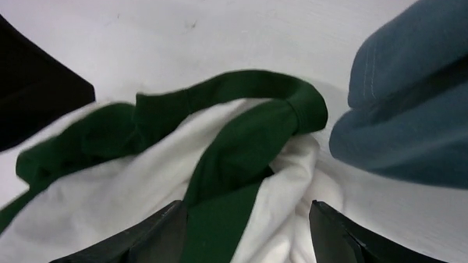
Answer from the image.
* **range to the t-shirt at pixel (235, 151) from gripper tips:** 8.8 cm
